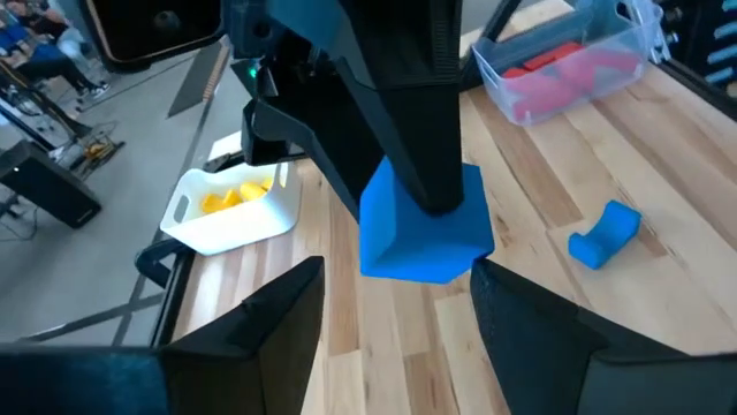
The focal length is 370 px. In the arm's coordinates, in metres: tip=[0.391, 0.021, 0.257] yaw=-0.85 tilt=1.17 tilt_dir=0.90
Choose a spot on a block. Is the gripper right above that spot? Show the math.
Block: at (597, 246)
Going straight down, the gripper lands at: (405, 276)
Error right in the picture ≈ 0.113 m
Error up in the picture ≈ 0.153 m
Picture right, in the arm's axes = (cos(yaw), sin(yaw)) = (cos(-0.85), sin(-0.85)) = (0.660, -0.751)
Picture up, in the arm's axes = (-sin(yaw), cos(yaw)) = (0.751, 0.660)
Move = error right × picture right + error up × picture up = 0.113 × (0.660, -0.751) + 0.153 × (0.751, 0.660) = (0.189, 0.016) m
New position = tip + move = (0.391, 0.021) + (0.189, 0.016) = (0.580, 0.037) m
Distance to move = √(0.189² + 0.016²) = 0.190 m
Lined up (within 0.02 m)? 0.190 ≥ 0.02, so no
